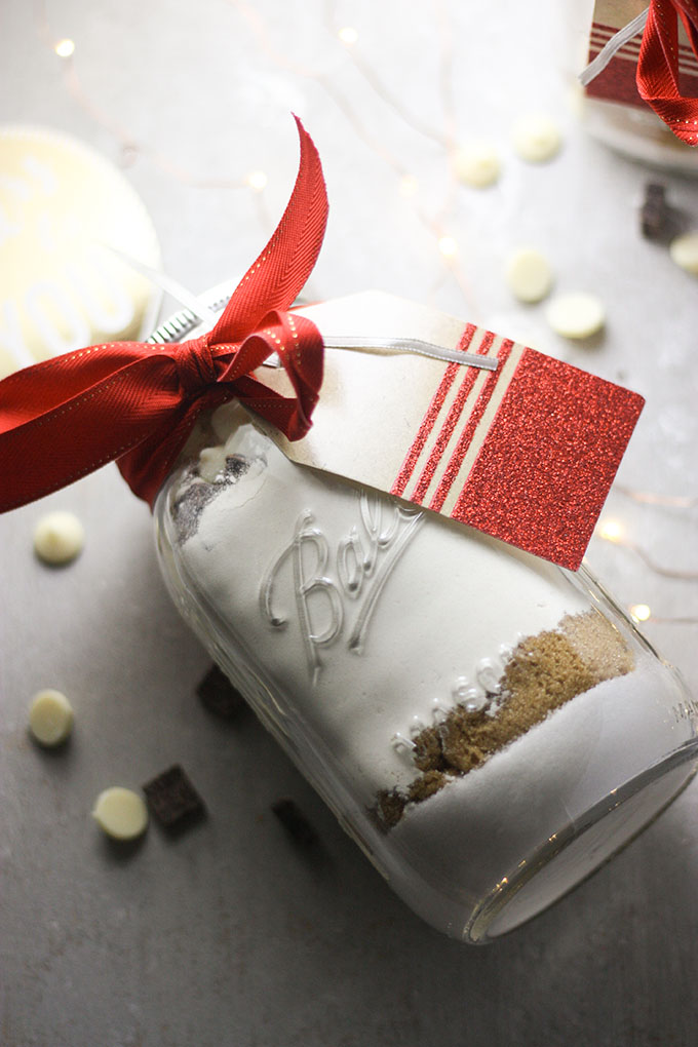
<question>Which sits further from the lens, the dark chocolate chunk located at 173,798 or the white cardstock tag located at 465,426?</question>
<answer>dark chocolate chunk</answer>
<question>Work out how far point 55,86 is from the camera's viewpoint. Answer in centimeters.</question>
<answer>45.5</answer>
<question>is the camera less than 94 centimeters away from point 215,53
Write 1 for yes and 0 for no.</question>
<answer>1</answer>
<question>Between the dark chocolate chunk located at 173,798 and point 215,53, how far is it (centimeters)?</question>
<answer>23.4</answer>
